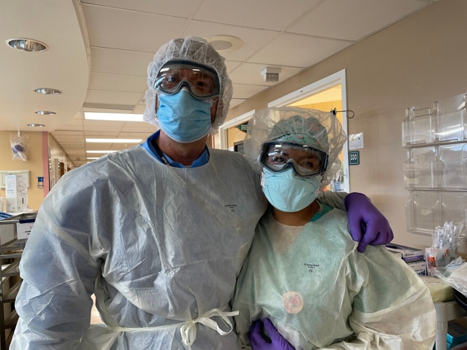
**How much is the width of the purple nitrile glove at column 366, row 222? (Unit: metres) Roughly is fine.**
0.1 m

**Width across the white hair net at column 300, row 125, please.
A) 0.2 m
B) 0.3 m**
B)

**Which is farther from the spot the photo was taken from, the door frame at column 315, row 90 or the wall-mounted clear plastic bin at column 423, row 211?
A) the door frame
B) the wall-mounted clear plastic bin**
A)

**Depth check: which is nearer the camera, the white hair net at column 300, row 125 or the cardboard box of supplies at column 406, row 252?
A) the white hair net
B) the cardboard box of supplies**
A)

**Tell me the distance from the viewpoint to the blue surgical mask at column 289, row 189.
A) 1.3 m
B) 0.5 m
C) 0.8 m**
A)

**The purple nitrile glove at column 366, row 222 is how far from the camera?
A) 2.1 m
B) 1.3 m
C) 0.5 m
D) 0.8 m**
B)

